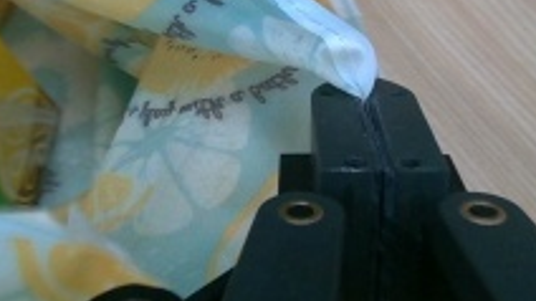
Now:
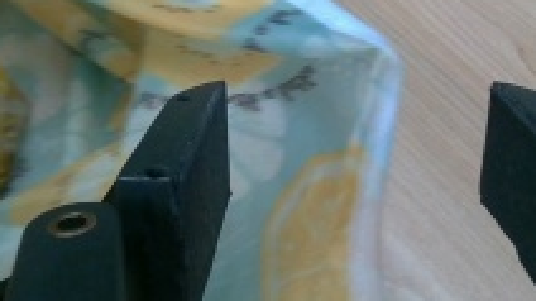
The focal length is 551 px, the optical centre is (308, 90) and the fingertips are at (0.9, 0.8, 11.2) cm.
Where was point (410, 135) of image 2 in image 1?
[489, 181]
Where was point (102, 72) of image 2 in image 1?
[130, 80]
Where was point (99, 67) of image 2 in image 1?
[128, 75]
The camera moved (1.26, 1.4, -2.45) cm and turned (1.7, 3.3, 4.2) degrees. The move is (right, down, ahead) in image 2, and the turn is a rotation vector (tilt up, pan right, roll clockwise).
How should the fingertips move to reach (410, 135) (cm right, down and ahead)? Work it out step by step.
In image 1: (489, 181)
Lens distortion: small
Without the rotation = (489, 181) rotated by (-1.7, -3.3, -4.2) degrees = (462, 184)
Shift in x = 462 − 410 = 52 px
Pixels from centre = 462 − 308 = 154 px
Depth = (focal length × move right − pixels from centre × move ahead) / shift = (551 × 1.26 − 154 × (-2.45)) / 52 = (694.26 − (-377.3)) / 52 = 1071.56 / 52 = 20.6 cm
Right of the camera = (x − centre x) × depth / focal length = (410 − 308) × 20.6 / 551 = 3.8 cm
Down from the camera = (y − centre y) × depth / focal length = (135 − 90) × 20.6 / 551 = 1.7 cm
Offset = (right, down, depth) − fingertips = (3.8, 1.7, 20.6) − (0.9, 0.8, 11.2) = (2.9, 0.9, 9.4) cm
Between the fingers? no
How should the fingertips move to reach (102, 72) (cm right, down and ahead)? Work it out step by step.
In image 1: (130, 80)
Lens distortion: small
Without the rotation = (130, 80) rotated by (-1.7, -3.3, -4.2) degrees = (95, 111)
Shift in y = 111 − 72 = 39 px
Pixels from centre = 111 − 90 = 21 px
Depth = (focal length × move down − pixels from centre × move ahead) / shift = (551 × 1.4 − 21 × (-2.45)) / 39 = (771.4 − (-51.45)) / 39 = 822.85 / 39 = 21.1 cm
Right of the camera = (x − centre x) × depth / focal length = (102 − 308) × 21.1 / 551 = -7.9 cm
Down from the camera = (y − centre y) × depth / focal length = (72 − 90) × 21.1 / 551 = -0.7 cm
Offset = (right, down, depth) − fingertips = (-7.9, -0.7, 21.1) − (0.9, 0.8, 11.2) = (-8.8, -1.5, 9.9) cm
Between the fingers? no
